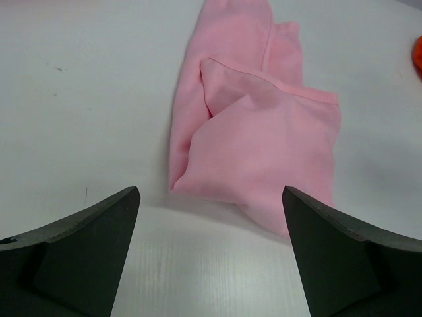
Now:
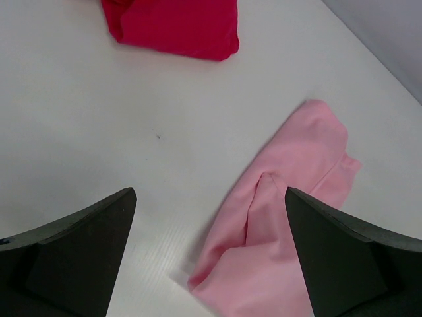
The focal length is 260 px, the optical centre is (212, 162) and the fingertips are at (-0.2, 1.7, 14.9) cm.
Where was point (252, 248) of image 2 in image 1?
[221, 113]
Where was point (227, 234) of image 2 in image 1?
[190, 124]
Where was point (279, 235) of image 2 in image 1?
[245, 92]
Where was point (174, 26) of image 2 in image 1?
out of view
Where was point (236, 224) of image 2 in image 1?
[197, 114]
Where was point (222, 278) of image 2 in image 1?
[201, 152]
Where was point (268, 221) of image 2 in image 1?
[228, 93]
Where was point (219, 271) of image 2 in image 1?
[195, 148]
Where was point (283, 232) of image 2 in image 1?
[247, 89]
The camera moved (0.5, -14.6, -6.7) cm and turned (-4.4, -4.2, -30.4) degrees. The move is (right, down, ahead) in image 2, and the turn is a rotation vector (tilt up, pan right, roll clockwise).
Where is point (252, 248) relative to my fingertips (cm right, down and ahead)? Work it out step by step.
Match in image 1: (221, 113)
Lens distortion: small
Without the rotation = (221, 113) rotated by (4.4, 4.2, 30.4) degrees = (269, 109)
Disparity in y = 109 - 248 = -139 px
Pixels from centre = 109 - 162 = -53 px
Depth = (focal length × move down - pixels from centre × move ahead) / disparity = (260 × (-14.6) - (-53) × (-6.7)) / (-139) = (-3796 - 355.1) / (-139) = -4151.1 / (-139) = 29.9 cm
Right of the camera = (x - centre x) × depth / focal length = (252 - 212) × 29.9 / 260 = 4.6 cm
Down from the camera = (y - centre y) × depth / focal length = (248 - 162) × 29.9 / 260 = 9.9 cm
From the fingertips = (right, down, depth) - fingertips = (4.6, 9.9, 29.9) - (-0.2, 1.7, 14.9) = (4.8, 8.2, 15.0) cm
Between the fingers? no
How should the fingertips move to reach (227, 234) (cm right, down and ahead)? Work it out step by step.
Match in image 1: (190, 124)
Lens distortion: small
Without the rotation = (190, 124) rotated by (4.4, 4.2, 30.4) degrees = (236, 103)
Disparity in y = 103 - 234 = -131 px
Pixels from centre = 103 - 162 = -59 px
Depth = (focal length × move down - pixels from centre × move ahead) / disparity = (260 × (-14.6) - (-59) × (-6.7)) / (-131) = (-3796 - 395.3) / (-131) = -4191.3 / (-131) = 32.0 cm
Right of the camera = (x - centre x) × depth / focal length = (227 - 212) × 32.0 / 260 = 1.8 cm
Down from the camera = (y - centre y) × depth / focal length = (234 - 162) × 32.0 / 260 = 8.9 cm
From the fingertips = (right, down, depth) - fingertips = (1.8, 8.9, 32.0) - (-0.2, 1.7, 14.9) = (2.0, 7.2, 17.1) cm
Between the fingers? no
